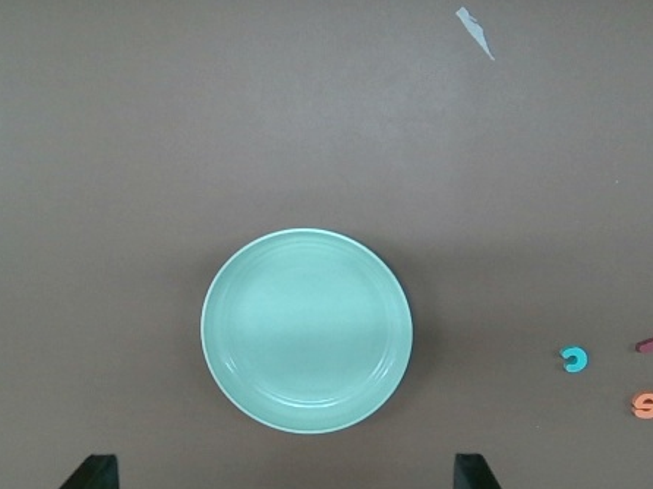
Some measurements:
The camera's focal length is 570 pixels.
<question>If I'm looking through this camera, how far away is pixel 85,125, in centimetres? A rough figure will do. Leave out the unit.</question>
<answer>54</answer>
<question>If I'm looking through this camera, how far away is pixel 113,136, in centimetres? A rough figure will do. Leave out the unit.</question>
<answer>54</answer>
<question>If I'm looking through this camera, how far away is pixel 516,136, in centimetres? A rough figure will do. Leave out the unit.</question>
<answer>51</answer>
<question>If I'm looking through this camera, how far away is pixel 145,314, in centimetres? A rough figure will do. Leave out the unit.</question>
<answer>56</answer>
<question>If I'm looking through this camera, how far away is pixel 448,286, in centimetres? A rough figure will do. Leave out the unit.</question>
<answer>54</answer>
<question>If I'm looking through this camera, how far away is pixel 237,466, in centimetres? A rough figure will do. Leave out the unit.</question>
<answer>58</answer>
